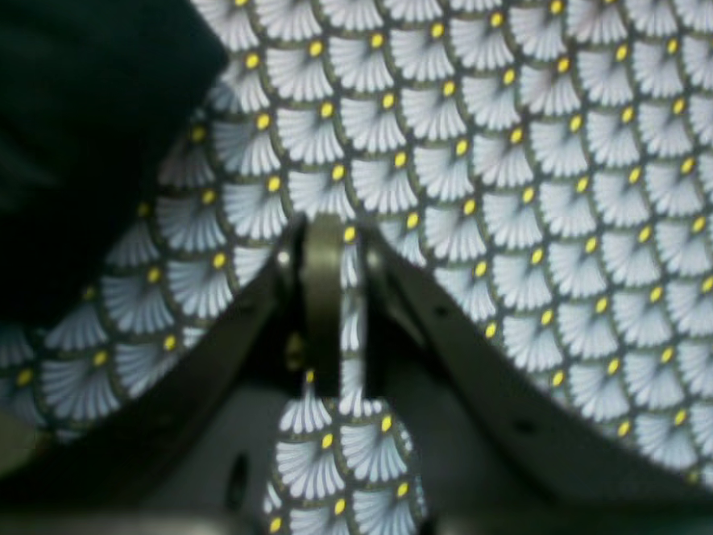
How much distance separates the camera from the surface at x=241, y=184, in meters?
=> Approximately 0.188 m.
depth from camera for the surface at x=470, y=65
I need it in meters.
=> About 0.202 m from the camera.
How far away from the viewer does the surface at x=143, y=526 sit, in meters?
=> Its depth is about 0.037 m.
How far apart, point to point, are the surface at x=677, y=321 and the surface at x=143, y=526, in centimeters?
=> About 24.2 cm apart.
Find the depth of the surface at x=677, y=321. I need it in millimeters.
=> Somewhere near 209 mm.
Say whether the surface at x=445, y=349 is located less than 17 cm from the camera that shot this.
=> Yep.
